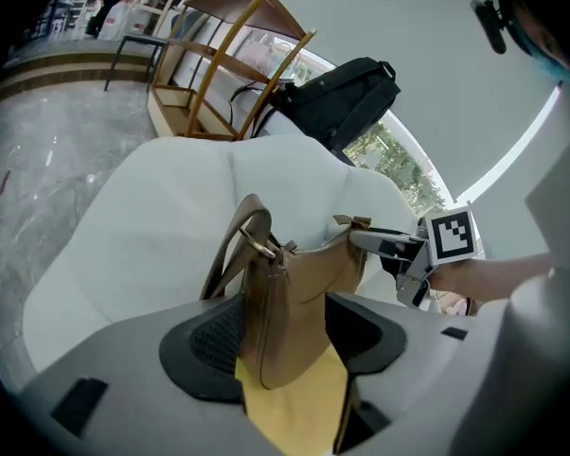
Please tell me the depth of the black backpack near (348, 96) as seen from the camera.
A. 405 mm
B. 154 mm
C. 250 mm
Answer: A. 405 mm
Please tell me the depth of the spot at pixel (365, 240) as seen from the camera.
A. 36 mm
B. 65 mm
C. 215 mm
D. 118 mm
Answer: C. 215 mm
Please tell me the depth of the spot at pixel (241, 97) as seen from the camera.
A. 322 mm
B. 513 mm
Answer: B. 513 mm
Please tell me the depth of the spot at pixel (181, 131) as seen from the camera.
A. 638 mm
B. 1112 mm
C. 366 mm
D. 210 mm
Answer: C. 366 mm
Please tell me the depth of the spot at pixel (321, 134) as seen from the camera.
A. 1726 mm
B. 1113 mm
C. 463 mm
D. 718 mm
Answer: C. 463 mm
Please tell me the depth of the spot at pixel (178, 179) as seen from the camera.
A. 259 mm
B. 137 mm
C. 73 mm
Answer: B. 137 mm
